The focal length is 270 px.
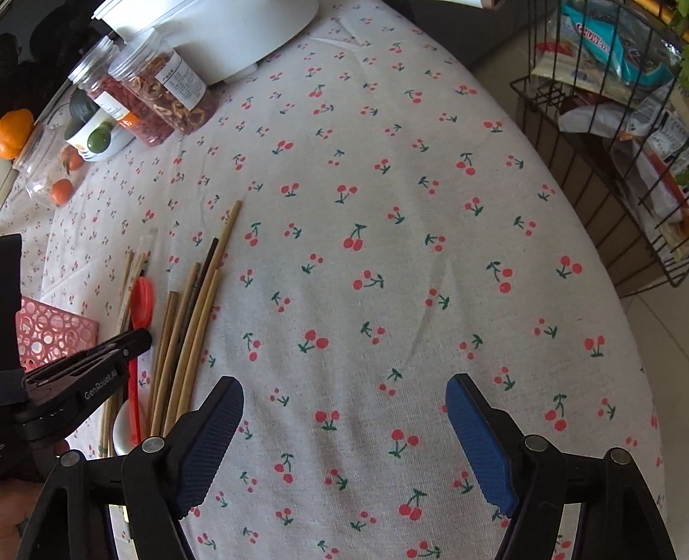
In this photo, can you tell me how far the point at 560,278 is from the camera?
14.3 cm

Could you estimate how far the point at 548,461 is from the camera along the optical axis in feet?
0.204

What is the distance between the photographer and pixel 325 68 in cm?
24.8

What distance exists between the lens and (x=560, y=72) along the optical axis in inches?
8.56

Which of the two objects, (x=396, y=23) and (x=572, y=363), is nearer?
(x=572, y=363)

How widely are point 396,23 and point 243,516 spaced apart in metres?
0.448

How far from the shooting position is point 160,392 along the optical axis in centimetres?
19.5

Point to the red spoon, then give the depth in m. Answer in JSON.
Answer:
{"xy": [141, 302], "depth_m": 0.226}

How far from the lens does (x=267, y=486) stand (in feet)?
0.528

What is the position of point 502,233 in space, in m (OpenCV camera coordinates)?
(0.087, -0.032, 0.162)

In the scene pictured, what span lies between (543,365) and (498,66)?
0.716 meters

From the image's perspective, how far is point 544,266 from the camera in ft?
0.485

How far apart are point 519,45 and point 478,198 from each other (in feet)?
2.467

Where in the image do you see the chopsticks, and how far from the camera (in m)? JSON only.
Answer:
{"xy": [193, 328], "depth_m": 0.203}

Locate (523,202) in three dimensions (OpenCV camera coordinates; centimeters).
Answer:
(10.4, -5.1, 16.2)

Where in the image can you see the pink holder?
(52, 332)

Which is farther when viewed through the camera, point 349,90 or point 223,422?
point 349,90

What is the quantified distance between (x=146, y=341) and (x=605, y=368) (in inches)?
11.94

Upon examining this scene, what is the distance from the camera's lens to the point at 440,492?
0.434 feet

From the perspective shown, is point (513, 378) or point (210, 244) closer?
point (513, 378)
